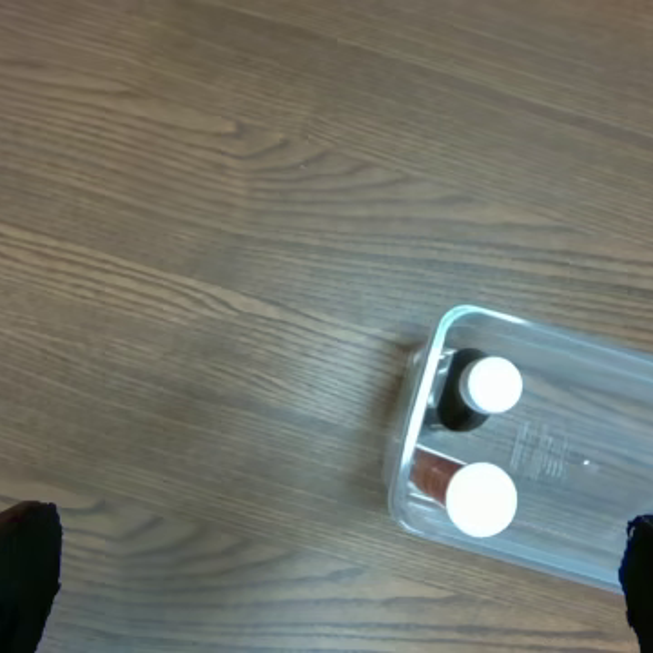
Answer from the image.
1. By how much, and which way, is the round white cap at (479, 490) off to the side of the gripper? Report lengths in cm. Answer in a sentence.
My estimate is 6.7 cm to the right.
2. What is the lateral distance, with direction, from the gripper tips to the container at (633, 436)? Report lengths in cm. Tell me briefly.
Probably 22.0 cm to the right.
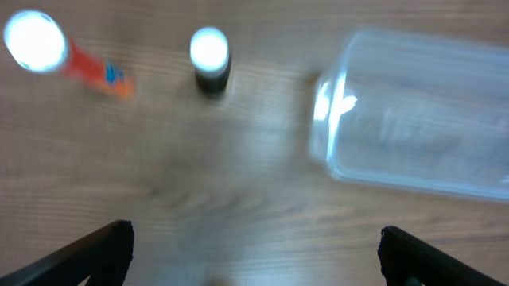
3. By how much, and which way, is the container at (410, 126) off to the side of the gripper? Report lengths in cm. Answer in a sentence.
My estimate is 19.7 cm to the right.
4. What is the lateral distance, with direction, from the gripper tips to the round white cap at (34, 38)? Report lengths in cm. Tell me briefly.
Probably 14.0 cm to the left.
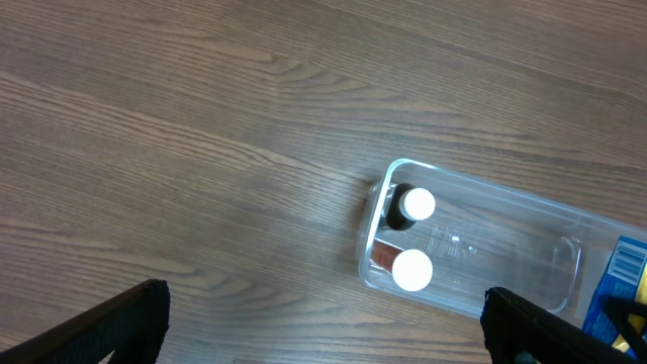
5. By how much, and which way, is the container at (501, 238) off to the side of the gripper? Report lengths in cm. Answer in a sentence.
My estimate is 23.3 cm to the right.
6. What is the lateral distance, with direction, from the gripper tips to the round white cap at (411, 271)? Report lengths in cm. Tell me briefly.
Probably 7.3 cm to the right.
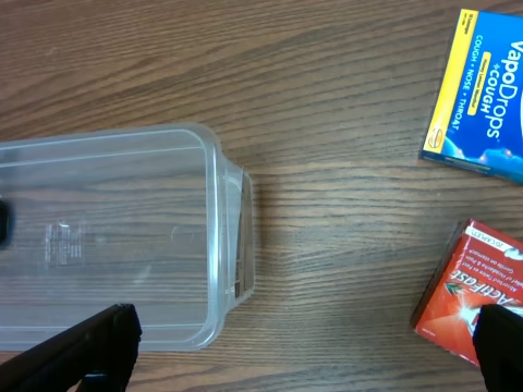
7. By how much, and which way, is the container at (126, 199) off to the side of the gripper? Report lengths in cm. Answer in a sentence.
My estimate is 16.5 cm to the left.
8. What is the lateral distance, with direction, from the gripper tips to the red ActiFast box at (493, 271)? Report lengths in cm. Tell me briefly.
Probably 12.7 cm to the right.
